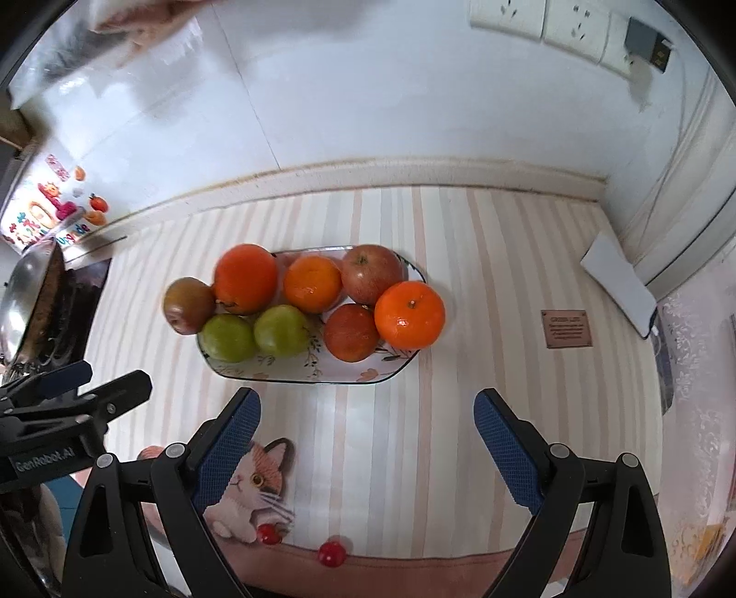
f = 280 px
1. Now find how far the big orange at (245,278) is from pixel (296,401). Reply in plain English.
I get 13.8cm.
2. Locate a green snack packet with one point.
I can't find the green snack packet in this picture.
3. Is the mandarin at (409,314) at less than 10cm from the camera?
No.
4. Find a flowered oblong plate and give the pixel.
(313,370)
5. Find a small brown label and give the pixel.
(567,329)
